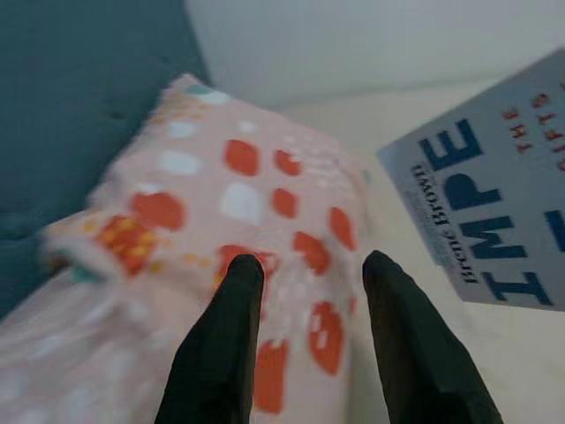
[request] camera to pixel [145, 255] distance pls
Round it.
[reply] Close to 24 centimetres.
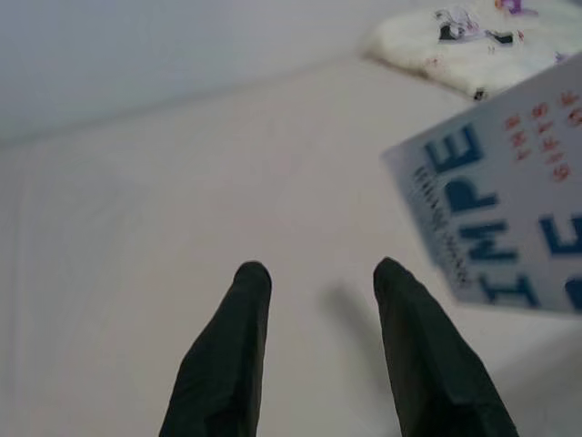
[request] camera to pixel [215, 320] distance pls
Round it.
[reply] Close to 8 centimetres.
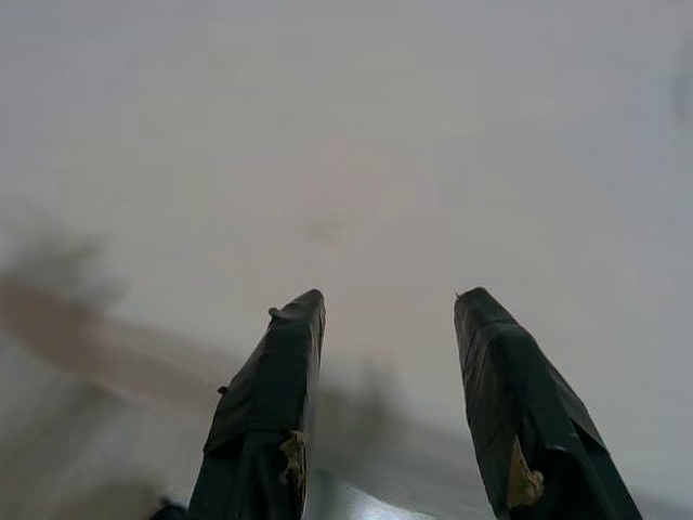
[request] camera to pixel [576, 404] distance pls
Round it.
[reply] Close to 7 centimetres.
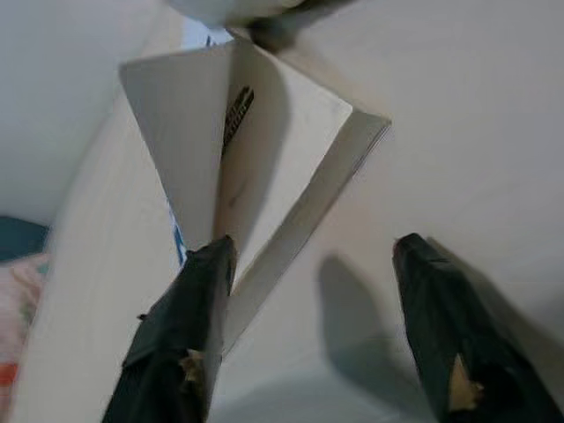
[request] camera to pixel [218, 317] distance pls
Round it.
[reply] Close to 8 centimetres.
